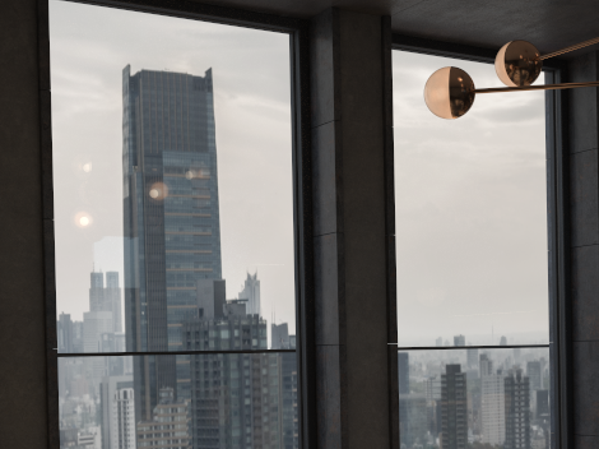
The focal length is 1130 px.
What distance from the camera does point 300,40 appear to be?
6387 mm

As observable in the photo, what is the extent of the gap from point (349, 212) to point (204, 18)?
1.27m

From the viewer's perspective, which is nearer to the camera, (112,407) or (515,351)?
(112,407)

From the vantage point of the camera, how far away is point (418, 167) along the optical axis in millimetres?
6744

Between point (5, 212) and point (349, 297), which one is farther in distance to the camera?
point (349, 297)

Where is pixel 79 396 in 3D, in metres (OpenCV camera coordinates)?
(-1.09, 0.85, 5.58)

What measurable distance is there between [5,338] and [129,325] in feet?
2.45

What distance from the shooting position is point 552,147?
7.28 m

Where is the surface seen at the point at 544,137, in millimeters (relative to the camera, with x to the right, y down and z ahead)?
(1566, -551, 7254)

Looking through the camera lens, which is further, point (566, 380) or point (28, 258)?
point (566, 380)

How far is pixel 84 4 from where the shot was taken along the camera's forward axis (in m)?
5.84

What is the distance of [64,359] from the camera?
557 centimetres

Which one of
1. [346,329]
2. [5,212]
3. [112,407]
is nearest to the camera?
[5,212]

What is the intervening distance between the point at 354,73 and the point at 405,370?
1.72 metres

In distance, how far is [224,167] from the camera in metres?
6.12

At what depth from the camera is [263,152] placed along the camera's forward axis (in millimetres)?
6243

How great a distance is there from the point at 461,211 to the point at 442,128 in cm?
51

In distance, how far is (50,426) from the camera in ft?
17.0

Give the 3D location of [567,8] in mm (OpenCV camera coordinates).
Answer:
(1464, -1165, 6282)

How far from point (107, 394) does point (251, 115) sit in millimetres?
1705

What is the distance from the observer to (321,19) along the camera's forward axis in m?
6.29

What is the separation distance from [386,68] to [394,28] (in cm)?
40

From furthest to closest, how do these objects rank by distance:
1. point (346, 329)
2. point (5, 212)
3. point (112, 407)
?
point (346, 329) → point (112, 407) → point (5, 212)
